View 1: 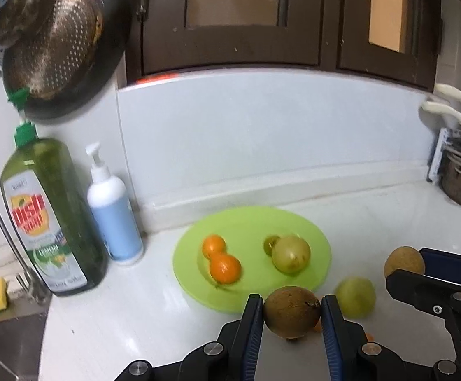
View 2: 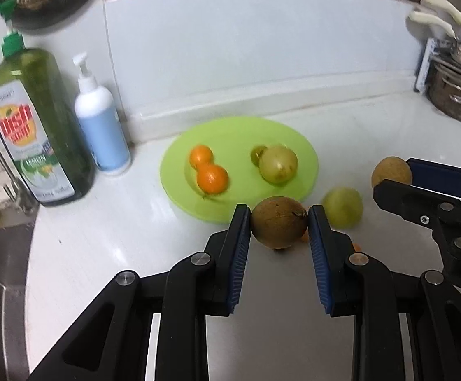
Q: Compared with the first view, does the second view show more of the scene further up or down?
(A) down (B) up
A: (A)
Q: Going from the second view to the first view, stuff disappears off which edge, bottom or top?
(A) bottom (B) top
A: (A)
